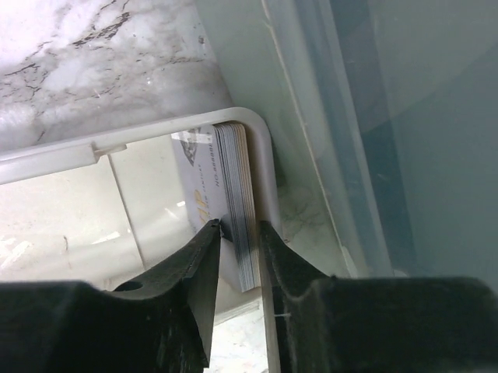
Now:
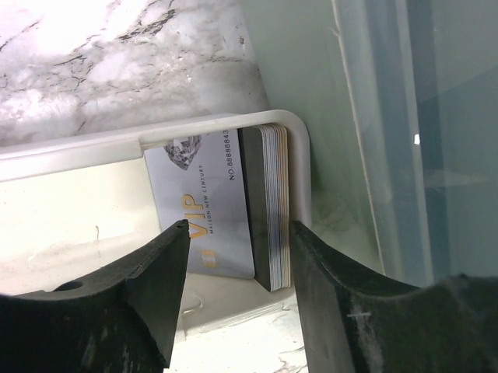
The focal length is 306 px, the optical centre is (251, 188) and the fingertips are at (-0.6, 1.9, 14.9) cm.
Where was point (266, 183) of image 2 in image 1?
[229, 183]
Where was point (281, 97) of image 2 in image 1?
[241, 95]
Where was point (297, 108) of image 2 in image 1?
[257, 105]
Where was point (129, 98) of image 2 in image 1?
[89, 104]
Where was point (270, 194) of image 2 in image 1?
[234, 194]
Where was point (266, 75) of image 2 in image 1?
[226, 74]
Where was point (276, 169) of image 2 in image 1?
[237, 167]
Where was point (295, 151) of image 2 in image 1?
[256, 148]
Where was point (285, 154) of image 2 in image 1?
[245, 151]
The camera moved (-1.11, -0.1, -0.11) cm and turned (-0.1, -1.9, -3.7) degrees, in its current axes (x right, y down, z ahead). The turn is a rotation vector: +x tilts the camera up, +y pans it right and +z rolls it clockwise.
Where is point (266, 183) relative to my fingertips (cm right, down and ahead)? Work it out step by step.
In image 1: (229, 183)
Lens distortion: small
Corrected for the turn = (229, 183) rotated by (0.1, 1.9, 3.7) degrees = (240, 181)
Parallax in x = 240 - 266 = -26 px
Pixels from centre = 240 - 251 = -11 px
Depth = (focal length * move right - pixels from centre * move ahead) / parallax = (306 * (-1.11) - (-11) * (-0.11)) / (-26) = (-339.66 - 1.21) / (-26) = -340.87 / (-26) = 13.1 cm
Right of the camera = (x - centre x) * depth / focal length = (266 - 251) * 13.1 / 306 = 0.6 cm
Down from the camera = (y - centre y) * depth / focal length = (183 - 188) * 13.1 / 306 = -0.2 cm
From the fingertips = (right, down, depth) - fingertips = (0.6, -0.2, 13.1) - (-0.6, 1.9, 14.9) = (1.2, -2.1, -1.8) cm
Between the fingers? no
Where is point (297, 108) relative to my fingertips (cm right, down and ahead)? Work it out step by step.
In image 1: (257, 105)
Lens distortion: small
Corrected for the turn = (257, 105) rotated by (0.1, 1.9, 3.7) degrees = (273, 105)
Parallax in x = 273 - 297 = -24 px
Pixels from centre = 273 - 251 = 22 px
Depth = (focal length * move right - pixels from centre * move ahead) / parallax = (306 * (-1.11) - 22 * (-0.11)) / (-24) = (-339.66 - (-2.42)) / (-24) = -337.24 / (-24) = 14.1 cm
Right of the camera = (x - centre x) * depth / focal length = (297 - 251) * 14.1 / 306 = 2.1 cm
Down from the camera = (y - centre y) * depth / focal length = (108 - 188) * 14.1 / 306 = -3.7 cm
From the fingertips = (right, down, depth) - fingertips = (2.1, -3.7, 14.1) - (-0.6, 1.9, 14.9) = (2.7, -5.6, -0.8) cm
Between the fingers? no
